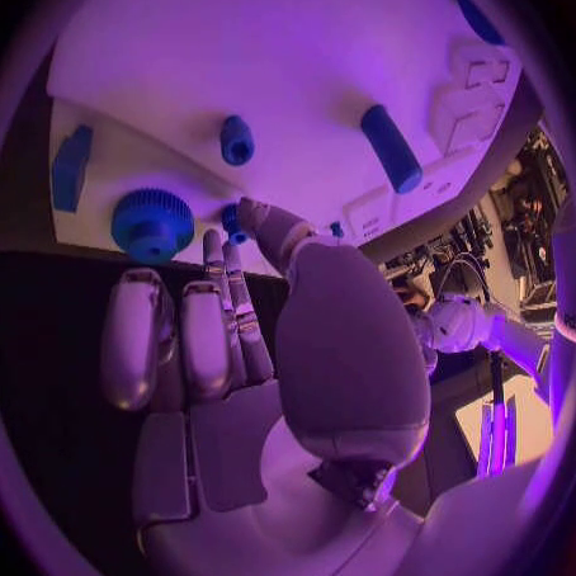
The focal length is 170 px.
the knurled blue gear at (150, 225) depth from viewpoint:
3 in
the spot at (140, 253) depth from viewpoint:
4 in
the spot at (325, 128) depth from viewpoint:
3 in
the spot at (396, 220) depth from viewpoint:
10 in
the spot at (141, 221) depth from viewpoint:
3 in
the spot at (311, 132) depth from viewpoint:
3 in
